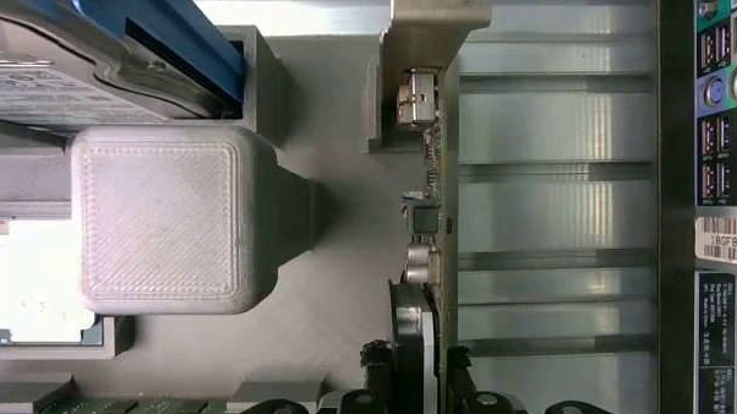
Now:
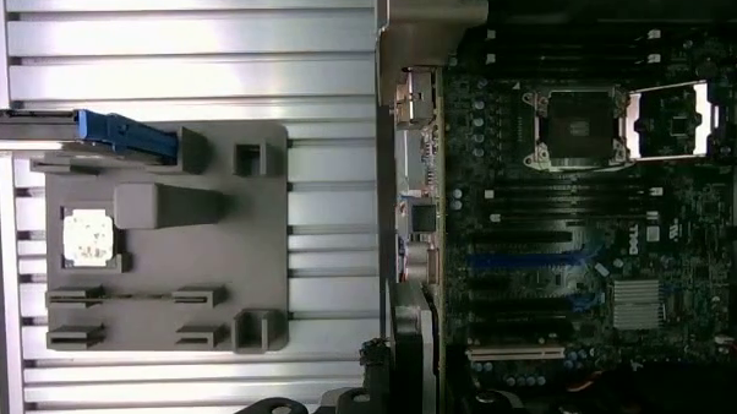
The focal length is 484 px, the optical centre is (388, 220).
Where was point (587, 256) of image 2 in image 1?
out of view
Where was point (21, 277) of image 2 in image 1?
out of view
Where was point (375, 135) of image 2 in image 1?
[633, 71]
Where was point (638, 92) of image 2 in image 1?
out of view
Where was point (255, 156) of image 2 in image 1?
hidden
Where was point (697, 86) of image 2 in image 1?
out of view
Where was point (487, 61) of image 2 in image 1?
out of view
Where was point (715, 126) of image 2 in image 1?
out of view
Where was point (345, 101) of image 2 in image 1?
[575, 2]
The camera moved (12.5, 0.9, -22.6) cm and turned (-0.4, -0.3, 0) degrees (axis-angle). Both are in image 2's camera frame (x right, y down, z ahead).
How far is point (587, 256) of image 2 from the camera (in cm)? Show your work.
Match in image 1: out of view, so can't triangulate
Depth by eye ≈ 43.3 cm
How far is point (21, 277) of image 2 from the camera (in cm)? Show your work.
Match in image 1: out of view, so can't triangulate
Depth by eye ≈ 44.4 cm
